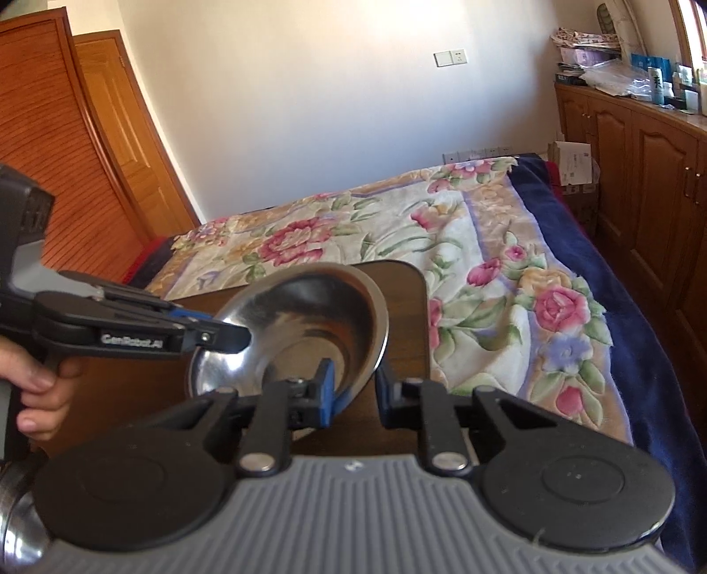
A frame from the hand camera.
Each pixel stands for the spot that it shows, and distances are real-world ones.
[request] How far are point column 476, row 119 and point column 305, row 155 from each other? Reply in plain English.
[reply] Approximately 1.04 metres.
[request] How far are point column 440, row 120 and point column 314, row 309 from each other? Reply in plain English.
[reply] Approximately 1.78 metres.
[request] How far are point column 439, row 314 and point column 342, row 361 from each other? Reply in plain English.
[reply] Approximately 0.45 metres.
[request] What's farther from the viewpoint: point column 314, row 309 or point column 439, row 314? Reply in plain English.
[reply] Point column 439, row 314 sits farther back.
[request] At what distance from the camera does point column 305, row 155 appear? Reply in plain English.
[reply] I'd estimate 1.85 metres.
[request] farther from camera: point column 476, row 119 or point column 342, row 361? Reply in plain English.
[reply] It's point column 476, row 119.
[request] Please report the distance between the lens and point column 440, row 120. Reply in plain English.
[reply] Maybe 1.60 metres.
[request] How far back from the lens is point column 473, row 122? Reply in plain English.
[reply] 1.57 metres or so.
